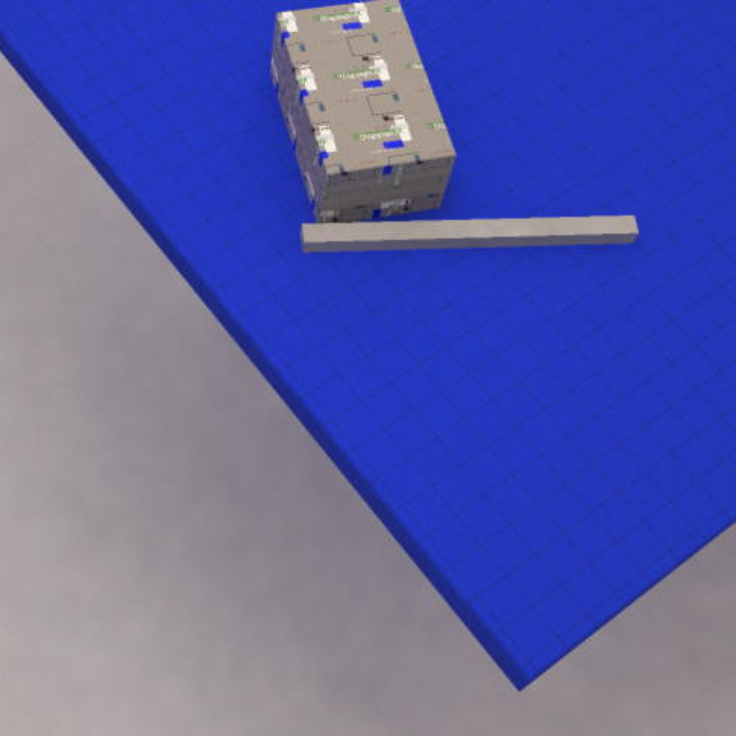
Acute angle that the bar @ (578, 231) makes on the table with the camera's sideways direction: 7 deg
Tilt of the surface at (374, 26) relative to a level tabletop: 0 deg
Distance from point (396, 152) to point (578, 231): 15.6 centimeters
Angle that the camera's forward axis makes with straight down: 30 deg
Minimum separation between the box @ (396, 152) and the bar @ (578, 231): 0.5 centimeters
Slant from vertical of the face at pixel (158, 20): 90 deg
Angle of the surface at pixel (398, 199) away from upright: 0 deg
